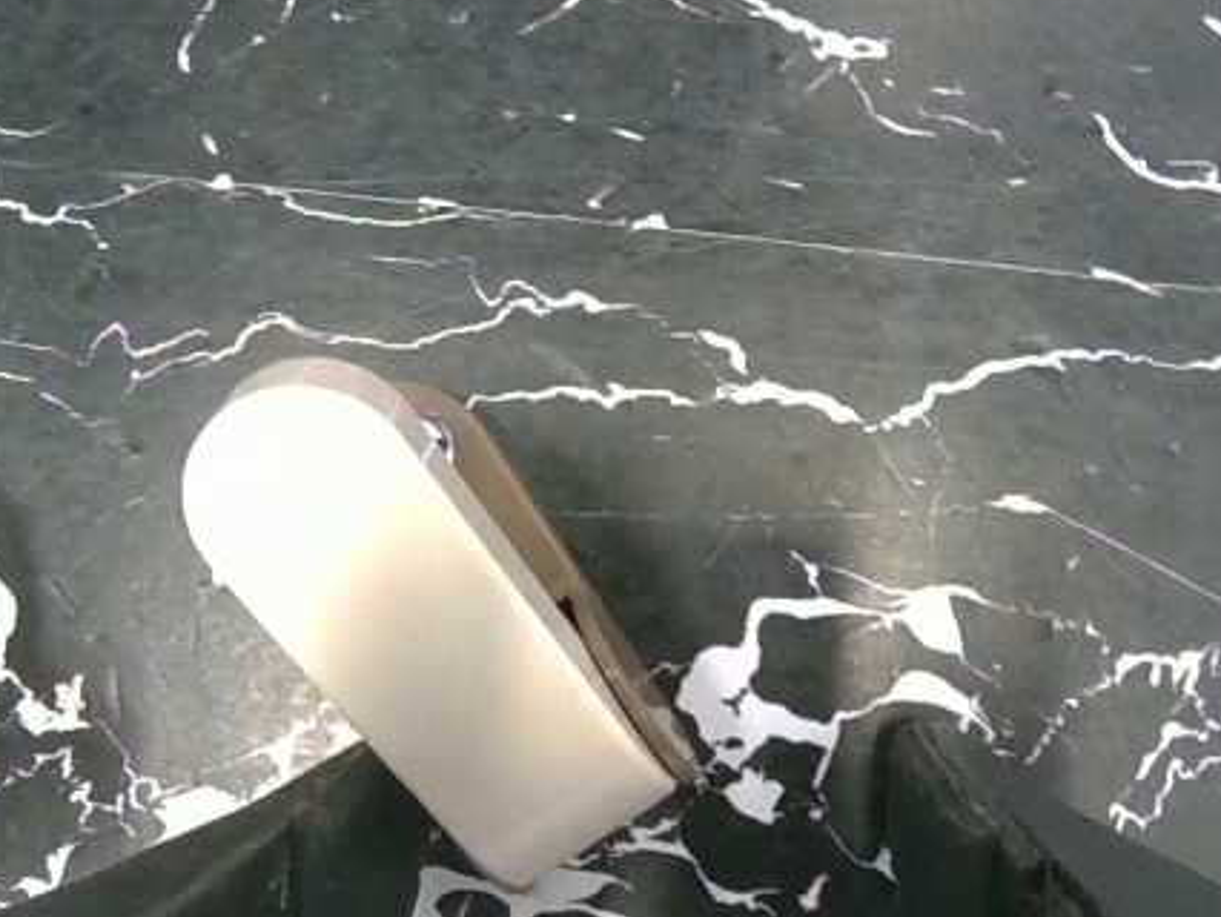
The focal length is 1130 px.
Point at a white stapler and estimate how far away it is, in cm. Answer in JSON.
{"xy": [356, 508], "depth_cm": 10.5}
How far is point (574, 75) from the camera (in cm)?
15.3
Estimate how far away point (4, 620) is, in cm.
15.4
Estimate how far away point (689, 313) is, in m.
0.15
